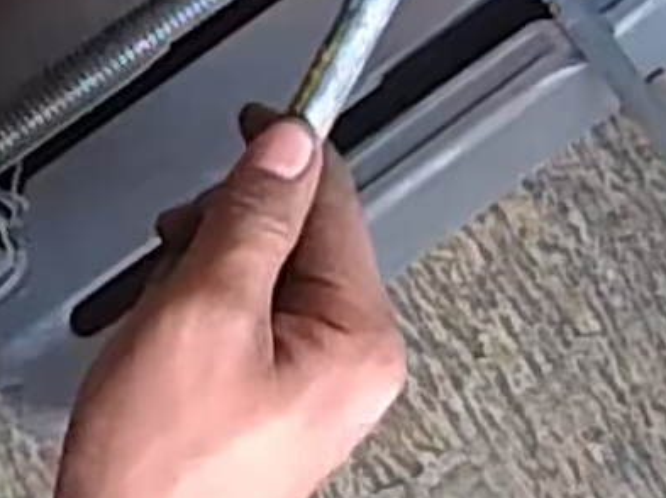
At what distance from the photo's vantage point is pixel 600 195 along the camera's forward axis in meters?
0.529

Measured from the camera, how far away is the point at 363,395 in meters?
0.320

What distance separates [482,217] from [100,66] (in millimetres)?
165

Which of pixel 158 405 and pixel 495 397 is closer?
pixel 158 405

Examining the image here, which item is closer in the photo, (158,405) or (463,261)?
(158,405)

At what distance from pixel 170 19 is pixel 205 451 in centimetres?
19.2

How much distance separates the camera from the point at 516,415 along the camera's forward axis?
514mm

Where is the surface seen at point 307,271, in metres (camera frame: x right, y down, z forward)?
(-0.006, 0.005, 0.330)

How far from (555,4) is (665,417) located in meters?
0.163

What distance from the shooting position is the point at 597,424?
510mm

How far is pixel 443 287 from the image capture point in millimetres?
526

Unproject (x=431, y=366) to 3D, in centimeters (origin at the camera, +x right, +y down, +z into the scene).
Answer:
(3.8, 4.5, 52.1)

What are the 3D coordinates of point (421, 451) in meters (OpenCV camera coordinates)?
(0.034, 0.077, 0.514)

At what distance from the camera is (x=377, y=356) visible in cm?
32.2

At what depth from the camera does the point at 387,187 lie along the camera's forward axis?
466 mm

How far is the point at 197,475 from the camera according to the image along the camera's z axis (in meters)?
0.300

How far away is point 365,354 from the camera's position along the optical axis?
320mm

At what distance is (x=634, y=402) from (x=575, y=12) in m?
0.151

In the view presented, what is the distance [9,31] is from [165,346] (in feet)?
0.750

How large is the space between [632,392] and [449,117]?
0.132 m
